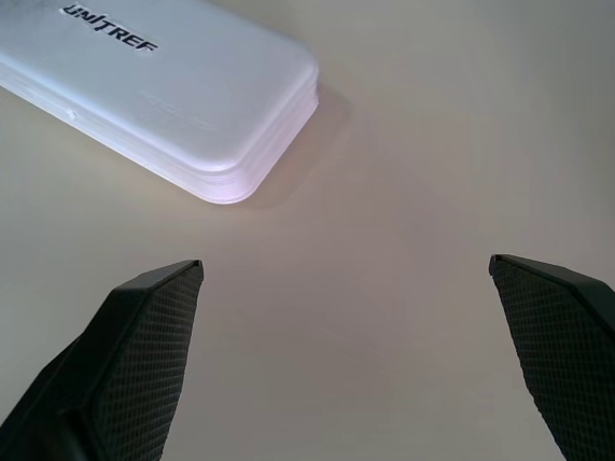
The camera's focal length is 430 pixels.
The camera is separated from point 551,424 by 7.6 cm.
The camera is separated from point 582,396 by 6.8 cm.
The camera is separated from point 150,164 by 18.2 cm.
